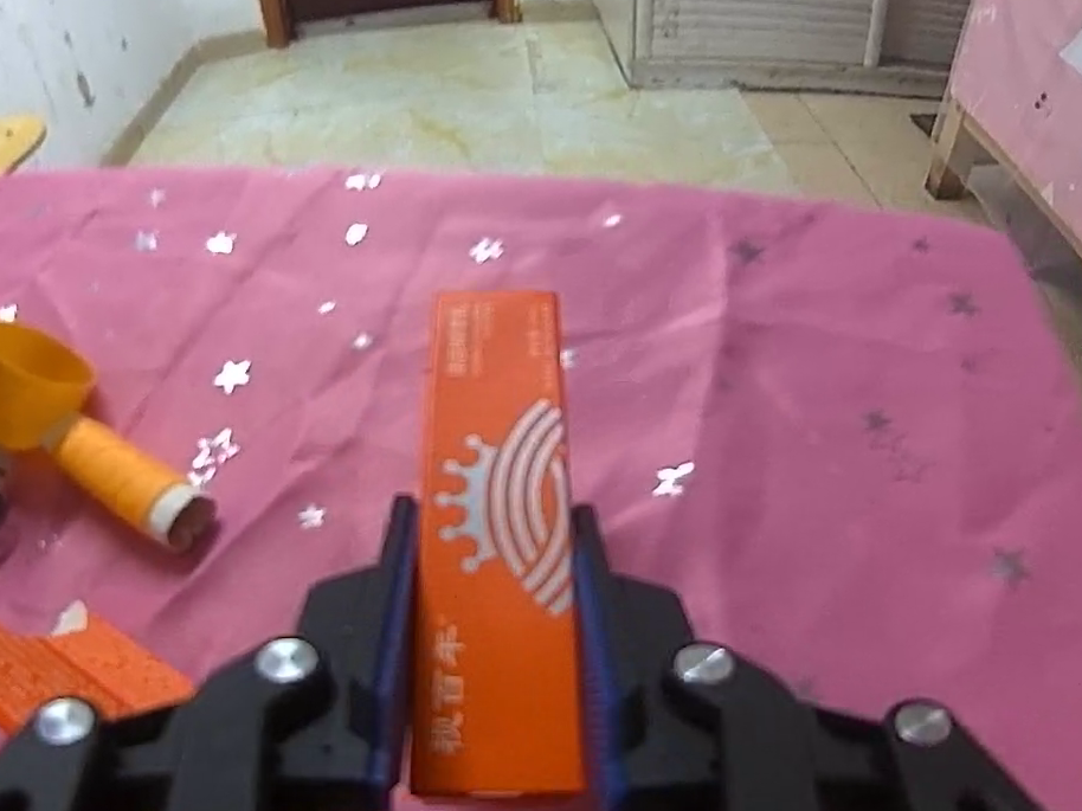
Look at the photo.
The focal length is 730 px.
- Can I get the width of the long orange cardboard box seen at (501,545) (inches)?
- Something like 0.9 in.
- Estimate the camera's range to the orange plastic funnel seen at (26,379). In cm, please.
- Approximately 16.9 cm.
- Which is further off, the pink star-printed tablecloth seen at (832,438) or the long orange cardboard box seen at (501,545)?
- It would be the pink star-printed tablecloth.
